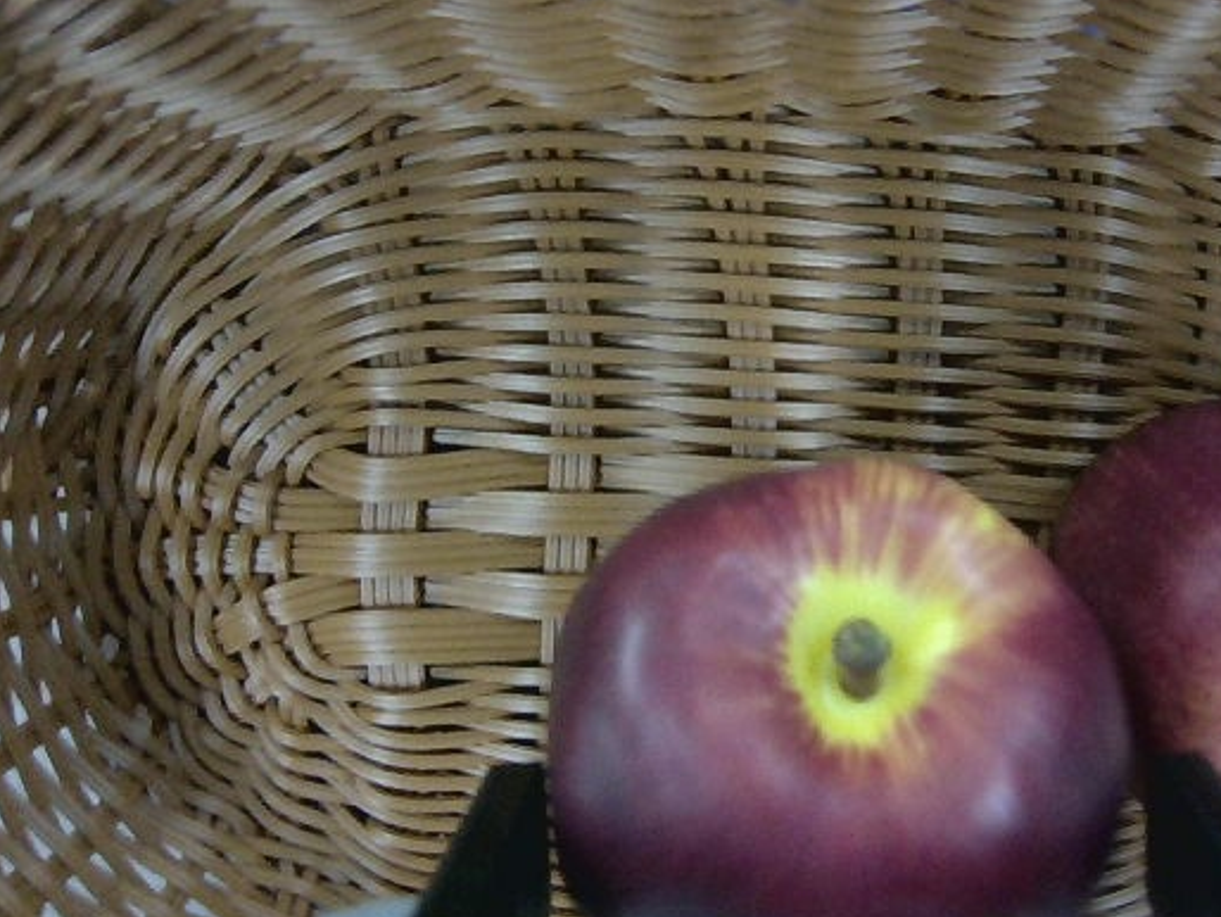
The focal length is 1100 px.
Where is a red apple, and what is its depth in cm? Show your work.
Pixel: (842, 740)
Edge pixels: (552, 713), (1122, 713)
Size in the image = 1122 − 552 = 570 px
Actual size ≈ 7.4 cm
Depth = focal length × actual size / size in the image = 1100 × 7.4 / 570 = 14.3 cm
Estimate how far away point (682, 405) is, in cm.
20.8
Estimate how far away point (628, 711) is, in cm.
13.4
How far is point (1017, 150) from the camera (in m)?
0.21
